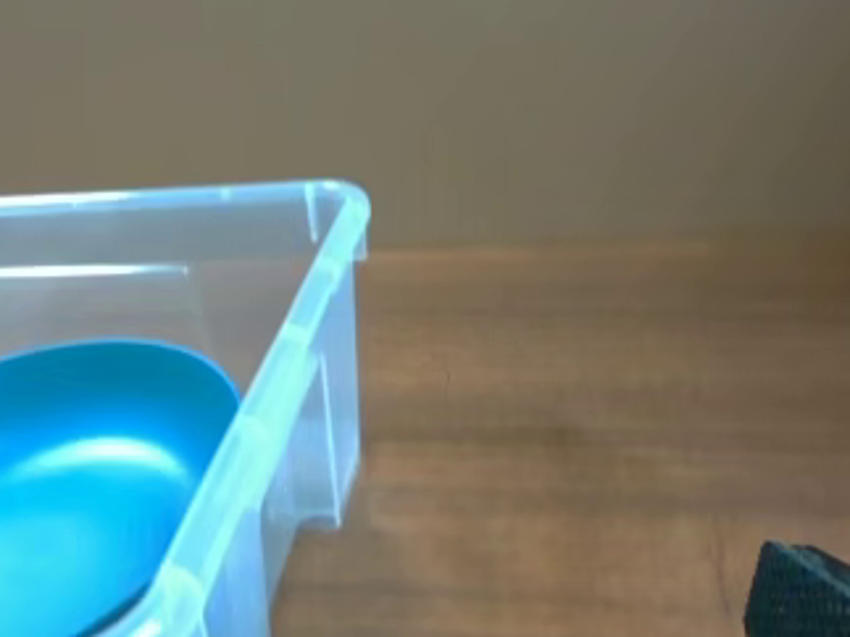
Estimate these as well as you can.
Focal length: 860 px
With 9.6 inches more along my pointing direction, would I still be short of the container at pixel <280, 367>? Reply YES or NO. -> NO
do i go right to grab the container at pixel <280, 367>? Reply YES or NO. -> NO
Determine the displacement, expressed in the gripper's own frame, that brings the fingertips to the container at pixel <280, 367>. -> left by 1.0 inches, down by 2.2 inches and forward by 5.4 inches
